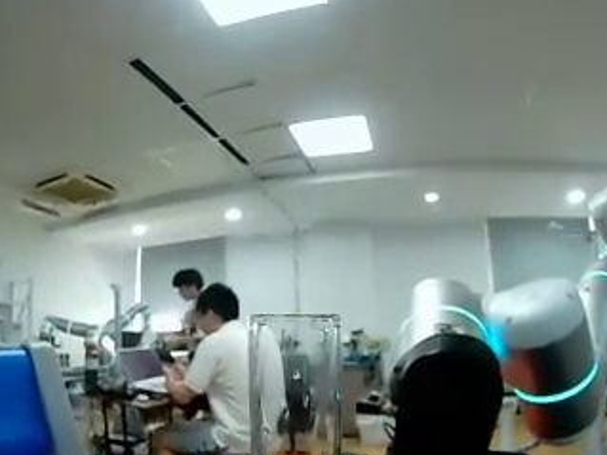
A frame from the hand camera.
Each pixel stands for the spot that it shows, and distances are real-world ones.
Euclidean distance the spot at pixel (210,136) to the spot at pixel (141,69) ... 1.04 m
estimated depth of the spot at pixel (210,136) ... 3.21 m
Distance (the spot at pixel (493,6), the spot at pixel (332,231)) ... 3.99 m
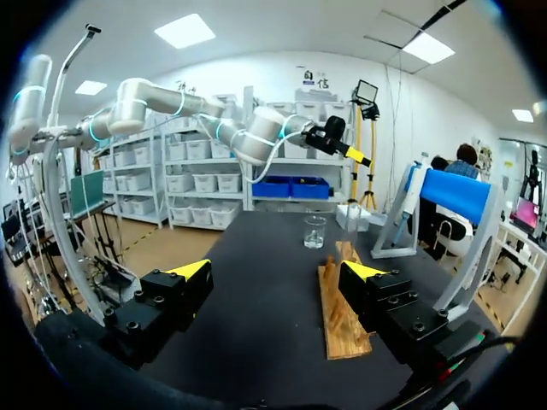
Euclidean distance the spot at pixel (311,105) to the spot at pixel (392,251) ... 1.77 m
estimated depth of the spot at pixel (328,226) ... 0.67 m
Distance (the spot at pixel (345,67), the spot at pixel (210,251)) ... 2.86 m
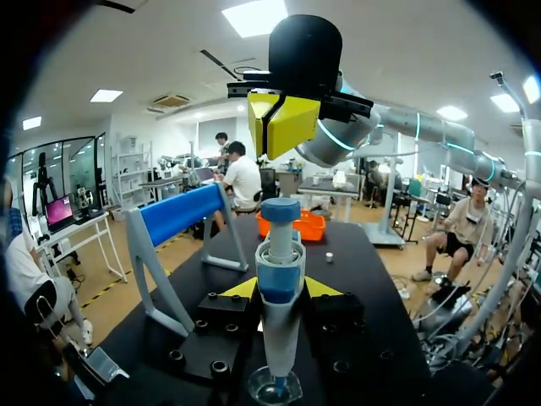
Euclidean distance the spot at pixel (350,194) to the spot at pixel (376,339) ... 1.79 m
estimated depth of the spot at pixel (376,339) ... 0.27 m
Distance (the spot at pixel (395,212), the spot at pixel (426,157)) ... 2.95 m
